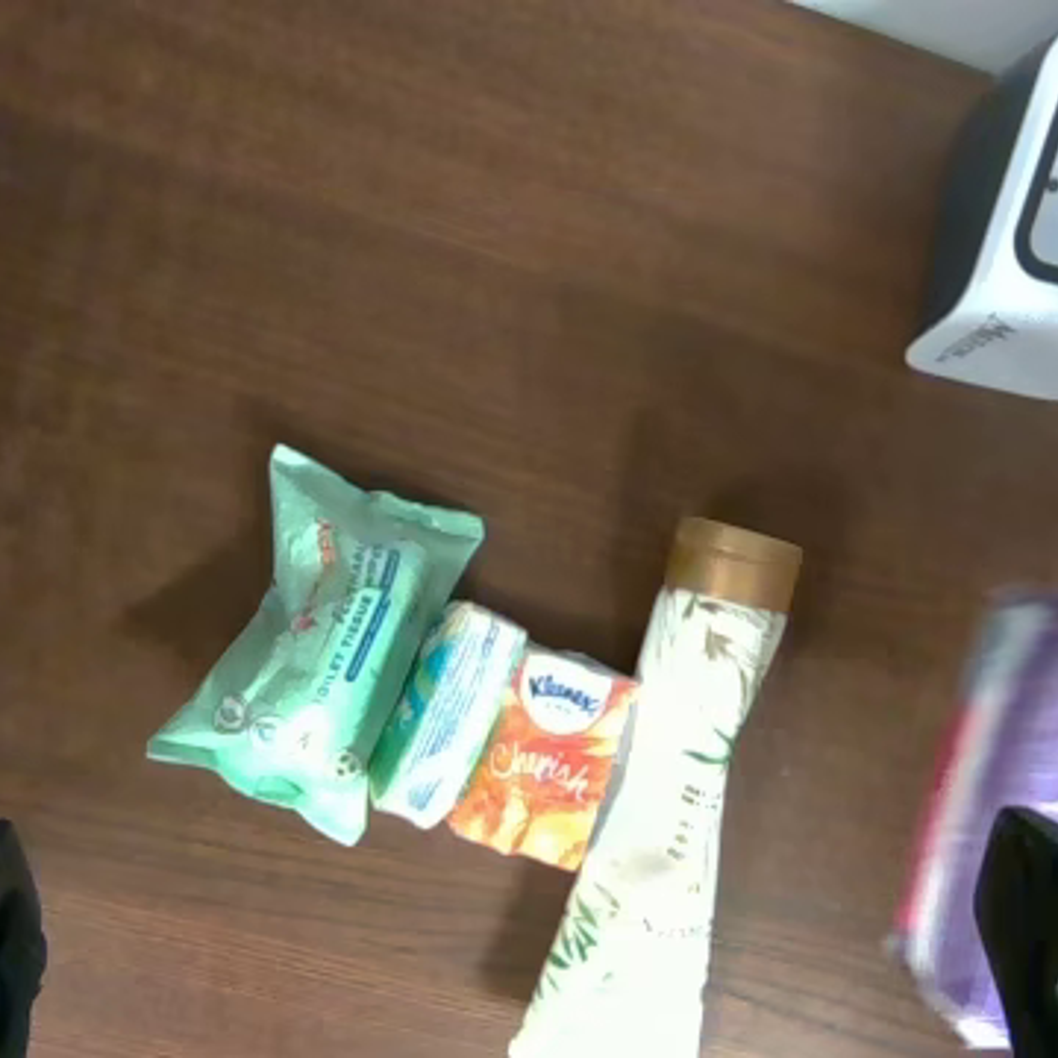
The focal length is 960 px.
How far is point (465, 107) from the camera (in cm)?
39.0
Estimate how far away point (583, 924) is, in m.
0.345
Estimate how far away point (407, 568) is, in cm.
33.9
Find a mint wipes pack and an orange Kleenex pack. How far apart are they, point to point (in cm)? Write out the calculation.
Mint wipes pack: pixel (280, 724), depth ≈ 32.0 cm
Orange Kleenex pack: pixel (527, 809), depth ≈ 34.6 cm
Offset in the image plane ≈ 9.1 cm
Depth offset = 34.6 − 32.0 = 2.6 cm
Total distance = √(offset in the image plane² + depth offset²) = √(9.1² + 2.6²) = 9.5 cm
